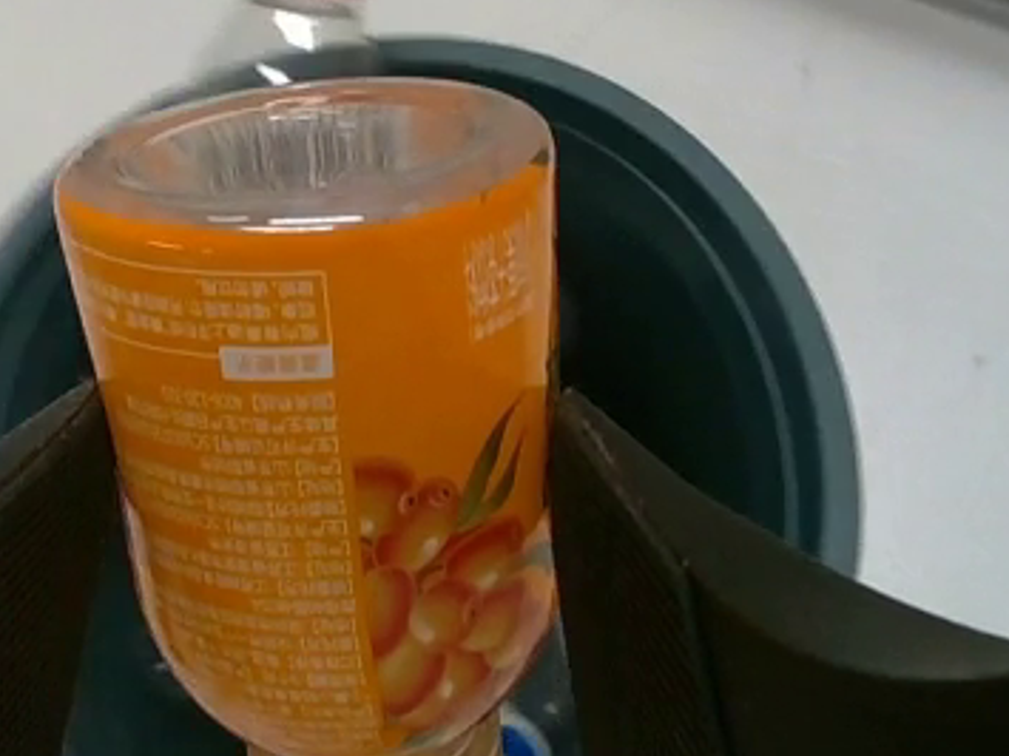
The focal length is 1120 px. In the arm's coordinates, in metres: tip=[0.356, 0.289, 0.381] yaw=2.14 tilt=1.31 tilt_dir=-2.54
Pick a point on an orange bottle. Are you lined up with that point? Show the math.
Orange bottle: pixel (311, 268)
Where the gripper would land if it went straight down: (331, 410)
Error right in the image: about 0.004 m
Error up in the image: about 0.002 m
Image right, in the arm's axes = (cos(yaw), sin(yaw)) = (cos(2.14), sin(2.14)) = (-0.539, 0.842)
Image up, in the arm's axes = (-sin(yaw), cos(yaw)) = (-0.842, -0.539)
Move = error right * image right + error up * image up = 0.004 * (-0.539, 0.842) + 0.002 * (-0.842, -0.539) = (-0.004, 0.002) m
Goal = tip + move = (0.356, 0.289) + (-0.004, 0.002) = (0.352, 0.291) m
Distance to move = sqrt((-0.004)^2 + 0.002^2) = 0.004 m
Lined up (within 0.02 m)? 0.004 < 0.02, so yes
